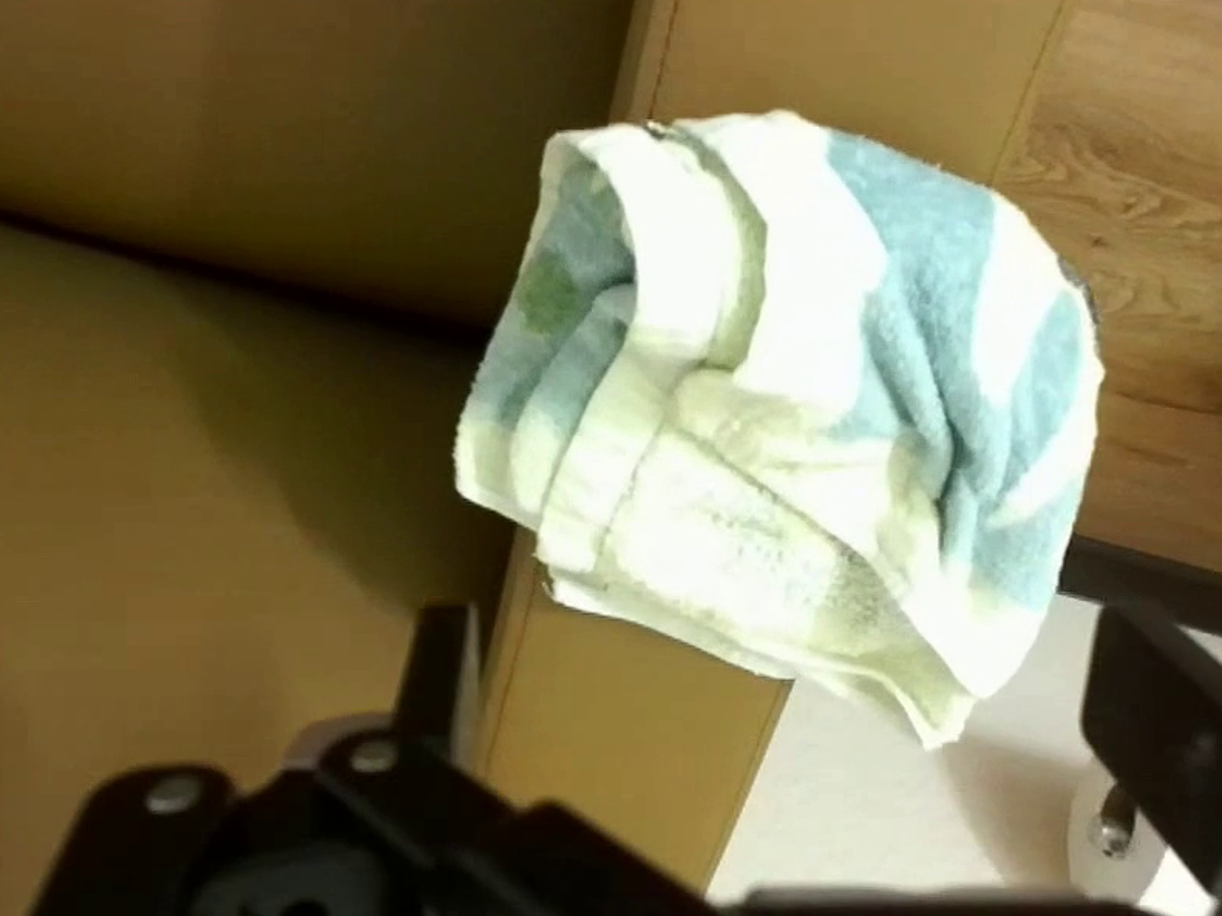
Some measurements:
Query: What's the cream-and-blue cloth's width?
Result: Roughly 16 cm.
Query: Tell me: the cream-and-blue cloth or the brown couch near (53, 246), which is nearer the camera?
Result: It's the cream-and-blue cloth.
